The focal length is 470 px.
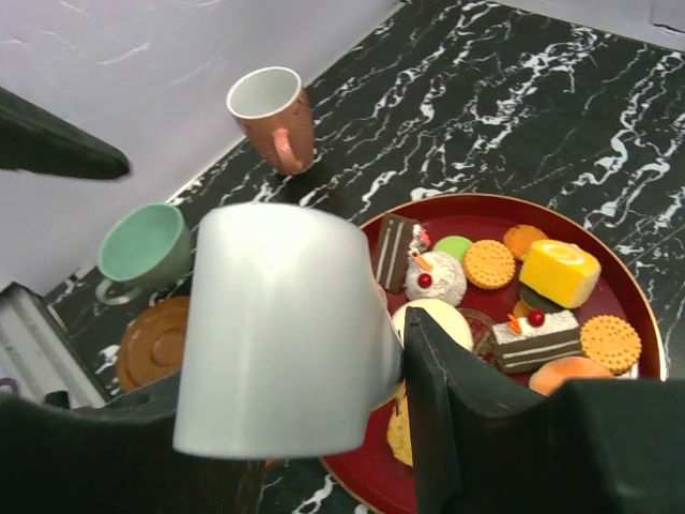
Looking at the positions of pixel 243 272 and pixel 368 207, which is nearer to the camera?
pixel 243 272

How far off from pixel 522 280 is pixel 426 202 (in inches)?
4.97

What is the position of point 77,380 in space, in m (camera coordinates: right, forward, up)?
(-0.267, 0.480, -0.125)

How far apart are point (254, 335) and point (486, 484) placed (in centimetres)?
3.8

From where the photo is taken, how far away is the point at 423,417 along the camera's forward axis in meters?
0.095

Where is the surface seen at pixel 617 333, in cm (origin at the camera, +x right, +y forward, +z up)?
(22.2, 36.0, -6.2)

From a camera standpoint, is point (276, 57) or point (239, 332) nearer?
point (239, 332)

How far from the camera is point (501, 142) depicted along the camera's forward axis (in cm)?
51.6

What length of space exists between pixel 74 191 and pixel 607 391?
2.062 ft

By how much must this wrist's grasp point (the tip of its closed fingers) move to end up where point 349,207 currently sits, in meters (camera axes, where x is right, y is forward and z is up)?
(0.007, 0.368, 0.074)

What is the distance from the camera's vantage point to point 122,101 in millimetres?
543

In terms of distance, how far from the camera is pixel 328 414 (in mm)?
72

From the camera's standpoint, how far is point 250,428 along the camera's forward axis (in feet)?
0.215

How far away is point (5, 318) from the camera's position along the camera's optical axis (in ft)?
1.805

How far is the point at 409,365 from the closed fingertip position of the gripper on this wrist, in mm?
34

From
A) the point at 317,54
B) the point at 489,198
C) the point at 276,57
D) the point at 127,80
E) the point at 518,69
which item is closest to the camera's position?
the point at 489,198

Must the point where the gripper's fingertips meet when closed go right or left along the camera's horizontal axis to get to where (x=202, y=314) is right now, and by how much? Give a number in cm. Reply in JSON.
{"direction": "left", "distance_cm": 2.3}

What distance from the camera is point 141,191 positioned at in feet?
2.036

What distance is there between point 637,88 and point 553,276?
306 millimetres

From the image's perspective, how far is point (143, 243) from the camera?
511mm

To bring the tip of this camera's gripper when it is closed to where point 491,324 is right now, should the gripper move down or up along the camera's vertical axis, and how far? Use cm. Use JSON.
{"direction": "down", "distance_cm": 4.1}

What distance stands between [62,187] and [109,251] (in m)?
0.125

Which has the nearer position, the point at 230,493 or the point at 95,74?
the point at 230,493

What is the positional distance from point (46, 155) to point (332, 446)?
137mm

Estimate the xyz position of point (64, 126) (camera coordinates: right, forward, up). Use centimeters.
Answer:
(-8.4, 14.5, 3.9)

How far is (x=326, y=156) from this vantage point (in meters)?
0.568

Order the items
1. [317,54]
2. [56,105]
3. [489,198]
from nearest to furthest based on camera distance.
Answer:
1. [489,198]
2. [56,105]
3. [317,54]
